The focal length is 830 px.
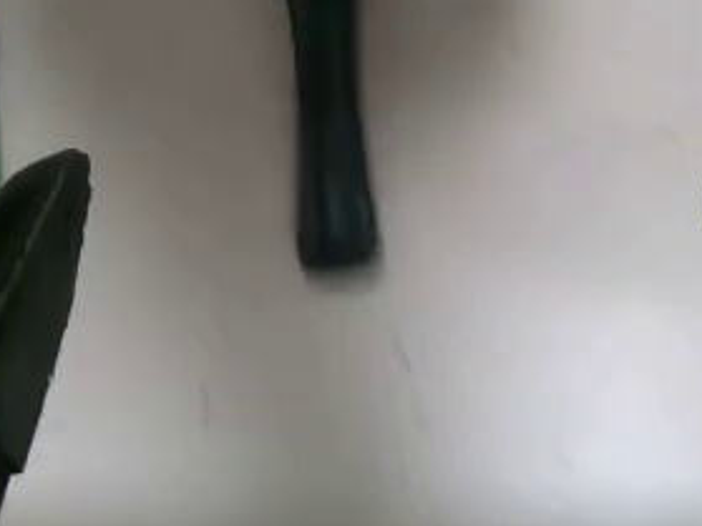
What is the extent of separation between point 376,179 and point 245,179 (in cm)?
3.6

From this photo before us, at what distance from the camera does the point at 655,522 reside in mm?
250

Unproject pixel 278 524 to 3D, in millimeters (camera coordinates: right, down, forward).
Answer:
(-21, 76, 246)

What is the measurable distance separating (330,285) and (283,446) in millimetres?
49

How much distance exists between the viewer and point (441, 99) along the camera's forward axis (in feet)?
0.718

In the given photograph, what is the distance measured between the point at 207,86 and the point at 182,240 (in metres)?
0.043

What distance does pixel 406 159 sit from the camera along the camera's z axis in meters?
0.224

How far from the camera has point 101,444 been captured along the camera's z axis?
9.41 inches

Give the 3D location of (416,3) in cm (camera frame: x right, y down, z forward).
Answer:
(1.7, -6.8, 21.1)

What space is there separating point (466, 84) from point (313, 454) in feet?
0.374

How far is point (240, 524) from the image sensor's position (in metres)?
0.245

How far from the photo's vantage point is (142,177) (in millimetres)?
223

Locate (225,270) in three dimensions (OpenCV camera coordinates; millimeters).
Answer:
(-35, 2, 231)

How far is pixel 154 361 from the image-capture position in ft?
0.774

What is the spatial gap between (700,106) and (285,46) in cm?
11.4

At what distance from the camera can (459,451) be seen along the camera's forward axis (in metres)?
0.245

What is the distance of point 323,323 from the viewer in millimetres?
237

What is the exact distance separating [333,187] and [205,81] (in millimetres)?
44
